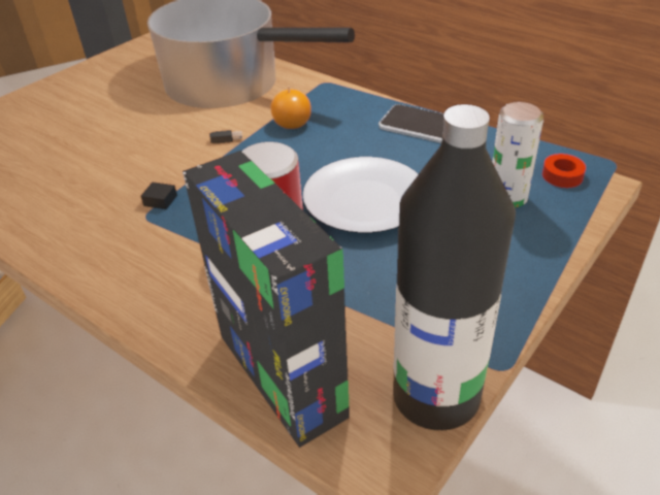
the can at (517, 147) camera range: 31.0 inches
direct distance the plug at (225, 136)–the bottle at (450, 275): 23.8 inches
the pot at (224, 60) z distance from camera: 40.6 inches
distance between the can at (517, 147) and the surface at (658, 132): 18.5 inches
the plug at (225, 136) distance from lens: 39.2 inches
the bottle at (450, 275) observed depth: 18.7 inches
